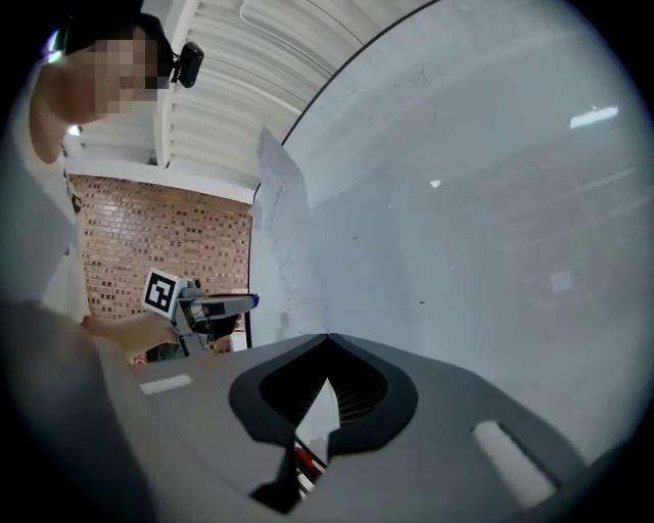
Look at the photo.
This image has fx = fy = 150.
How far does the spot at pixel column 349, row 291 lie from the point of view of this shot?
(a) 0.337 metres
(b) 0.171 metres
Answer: b
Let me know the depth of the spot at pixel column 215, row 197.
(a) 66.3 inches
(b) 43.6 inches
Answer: a
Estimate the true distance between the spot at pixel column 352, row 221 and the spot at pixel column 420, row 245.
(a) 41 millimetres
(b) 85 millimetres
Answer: b
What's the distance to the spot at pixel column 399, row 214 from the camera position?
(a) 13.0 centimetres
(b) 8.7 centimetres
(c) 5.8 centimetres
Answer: a
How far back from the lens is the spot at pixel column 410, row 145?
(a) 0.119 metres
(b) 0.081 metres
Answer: a
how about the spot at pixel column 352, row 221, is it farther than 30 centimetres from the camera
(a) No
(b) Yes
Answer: a
